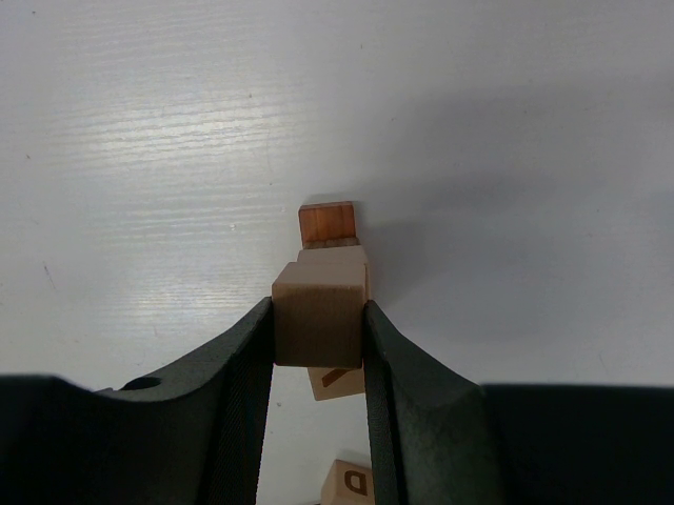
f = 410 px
Is it at most 8 centimeters in a straight line from the gripper's fingertips to the lettered block located at (x=331, y=383)? Yes or no?
Yes
Relative to the tan block located at (x=319, y=297), where is the lettered block located at (x=331, y=383) along the camera's left/right, up/down and forward/back axes? Roughly is fine.
Right: 0 centimeters, then down: 4 centimeters, then forward: 4 centimeters
